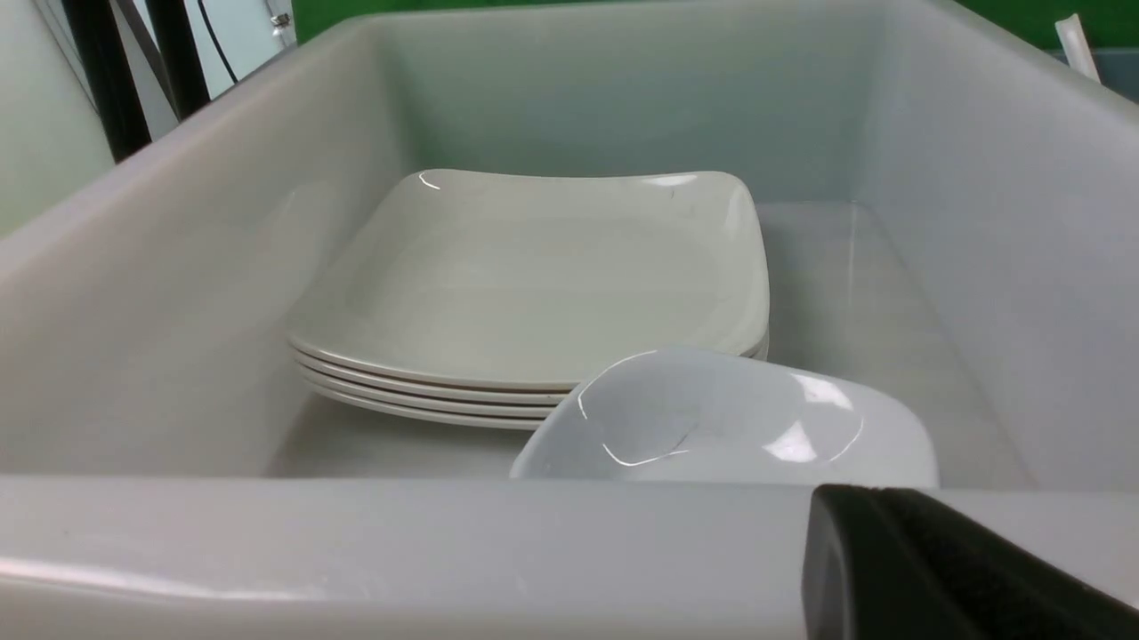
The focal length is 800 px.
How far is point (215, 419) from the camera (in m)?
0.339
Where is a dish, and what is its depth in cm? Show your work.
Position in the image: (730, 419)
Edges: (551, 412), (920, 421)
Size in pixels = √((920 - 551)² + (421 - 412)²) = 369 px
Physical size ≈ 12.2 cm
Distance = focal length · physical size / size in pixels = 800 · 12.2 / 369 = 26.4 cm
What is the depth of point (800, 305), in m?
0.467
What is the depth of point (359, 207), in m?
0.497
